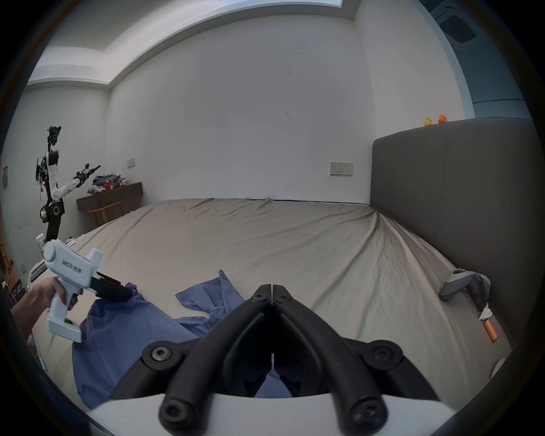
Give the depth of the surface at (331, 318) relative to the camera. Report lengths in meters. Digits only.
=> 0.264
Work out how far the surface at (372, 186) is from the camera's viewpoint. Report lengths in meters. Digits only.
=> 1.030
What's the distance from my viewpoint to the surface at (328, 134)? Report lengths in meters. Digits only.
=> 1.031
